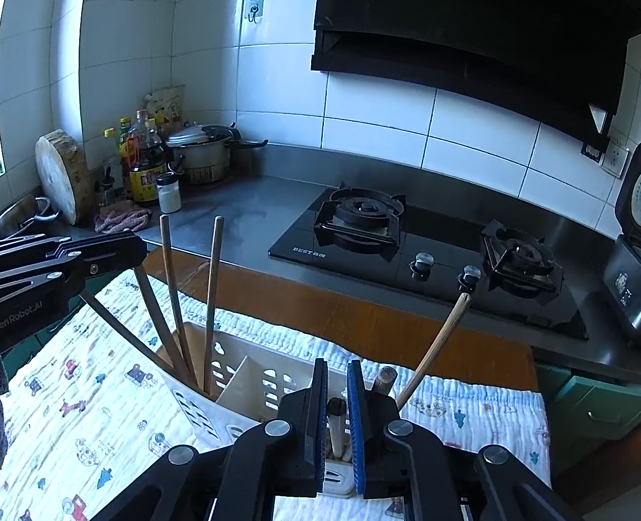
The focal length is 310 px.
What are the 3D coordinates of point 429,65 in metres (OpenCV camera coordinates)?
(0.290, -0.547, 0.698)

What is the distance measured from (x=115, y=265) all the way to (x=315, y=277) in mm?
474

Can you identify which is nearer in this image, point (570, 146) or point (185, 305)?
point (185, 305)

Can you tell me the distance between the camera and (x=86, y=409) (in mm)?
295

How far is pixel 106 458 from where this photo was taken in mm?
247

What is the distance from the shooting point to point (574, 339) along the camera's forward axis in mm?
491

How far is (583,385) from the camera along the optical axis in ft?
1.44

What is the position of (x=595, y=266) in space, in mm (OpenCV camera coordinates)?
(950, -12, 763)

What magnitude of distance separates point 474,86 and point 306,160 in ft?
1.91

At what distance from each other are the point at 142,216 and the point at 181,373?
0.65m

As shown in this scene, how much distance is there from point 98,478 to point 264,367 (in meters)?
0.26

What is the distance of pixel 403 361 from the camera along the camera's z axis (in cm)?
42.4

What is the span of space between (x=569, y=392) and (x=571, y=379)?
0.099 feet

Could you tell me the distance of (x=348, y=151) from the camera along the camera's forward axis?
969 mm

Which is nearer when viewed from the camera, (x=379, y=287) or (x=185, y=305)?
(x=185, y=305)

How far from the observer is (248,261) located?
0.63 metres

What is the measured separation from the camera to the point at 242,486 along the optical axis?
0.176ft

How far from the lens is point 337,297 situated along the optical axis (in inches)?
21.18

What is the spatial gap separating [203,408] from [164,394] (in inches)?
6.94

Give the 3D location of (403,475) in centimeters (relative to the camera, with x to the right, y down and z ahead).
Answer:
(2.0, 5.4, 6.2)

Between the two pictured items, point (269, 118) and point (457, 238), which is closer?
point (457, 238)

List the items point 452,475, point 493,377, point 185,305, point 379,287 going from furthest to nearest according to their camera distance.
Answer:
point 379,287, point 185,305, point 493,377, point 452,475

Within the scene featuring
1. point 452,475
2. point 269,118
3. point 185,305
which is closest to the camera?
point 452,475
